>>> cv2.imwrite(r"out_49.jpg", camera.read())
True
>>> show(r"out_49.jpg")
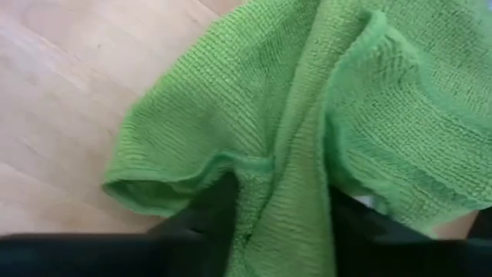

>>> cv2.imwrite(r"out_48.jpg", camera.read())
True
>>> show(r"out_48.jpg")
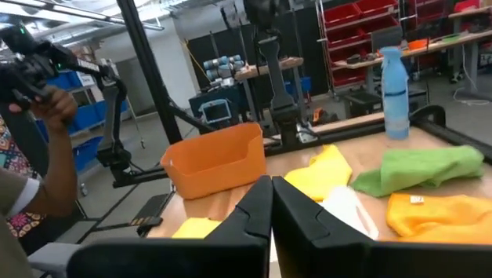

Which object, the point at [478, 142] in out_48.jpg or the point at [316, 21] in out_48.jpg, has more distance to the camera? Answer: the point at [316, 21] in out_48.jpg
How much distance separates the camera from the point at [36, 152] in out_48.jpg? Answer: 238.2 cm
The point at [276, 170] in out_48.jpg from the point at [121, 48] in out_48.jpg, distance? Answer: 507.5 cm
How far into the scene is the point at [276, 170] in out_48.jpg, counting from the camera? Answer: 69.6 cm
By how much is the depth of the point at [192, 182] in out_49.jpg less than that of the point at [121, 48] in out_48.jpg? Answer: 468.2 cm
